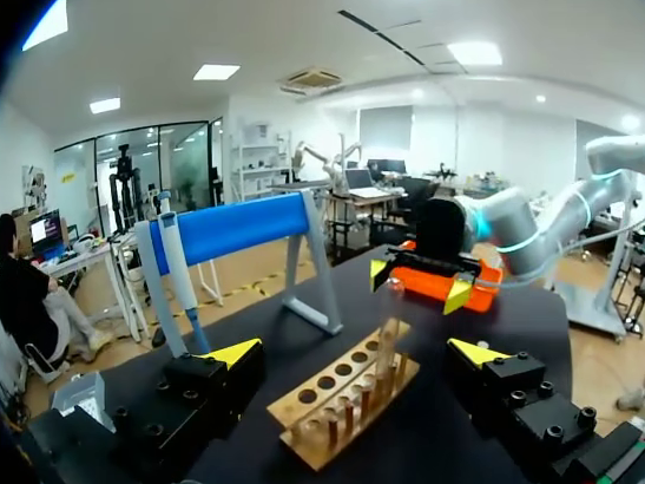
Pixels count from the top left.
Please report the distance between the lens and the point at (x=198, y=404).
~2.3 in
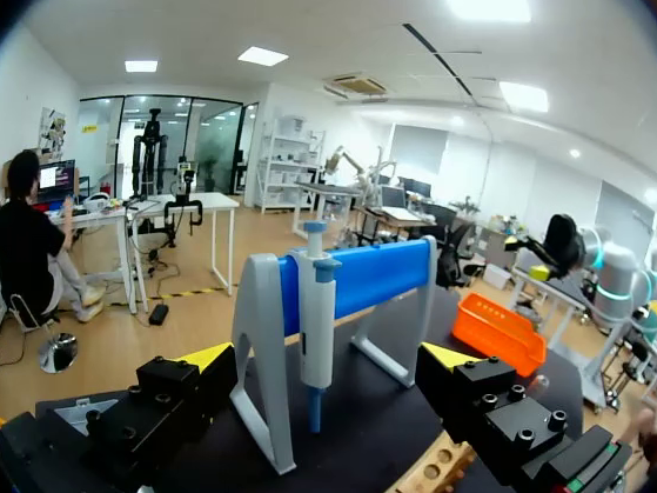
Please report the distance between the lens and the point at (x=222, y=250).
~104.4 in
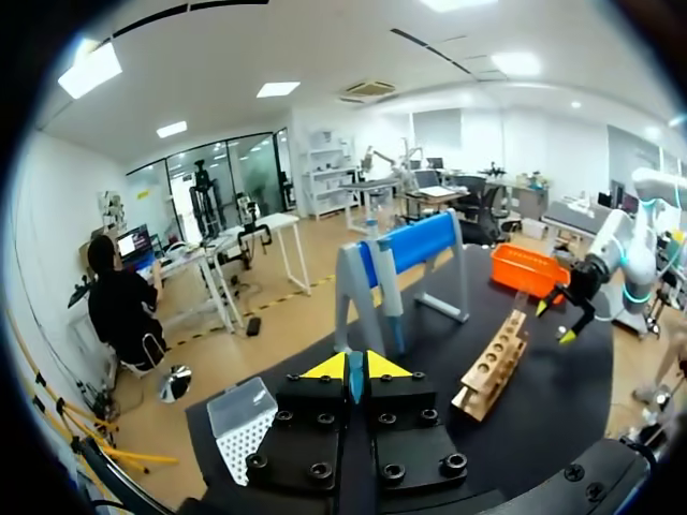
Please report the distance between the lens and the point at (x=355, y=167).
~190.0 in
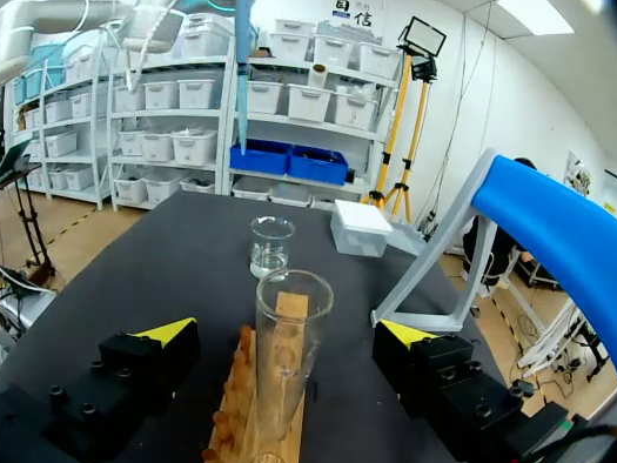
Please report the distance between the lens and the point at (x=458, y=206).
~9.7 in
